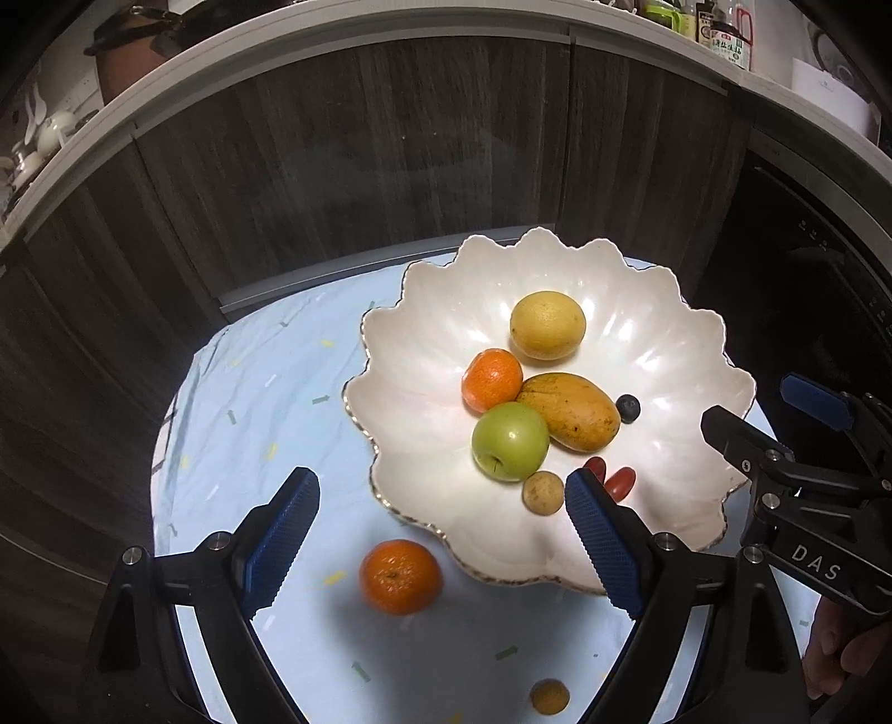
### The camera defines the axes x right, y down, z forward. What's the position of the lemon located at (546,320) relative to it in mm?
(76, -42, 237)

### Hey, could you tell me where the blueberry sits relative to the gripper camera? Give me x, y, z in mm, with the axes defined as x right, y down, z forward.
(142, 22, 230)

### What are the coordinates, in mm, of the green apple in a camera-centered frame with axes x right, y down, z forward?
(39, 36, 193)

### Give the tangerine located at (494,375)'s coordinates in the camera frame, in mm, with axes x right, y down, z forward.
(35, -2, 224)

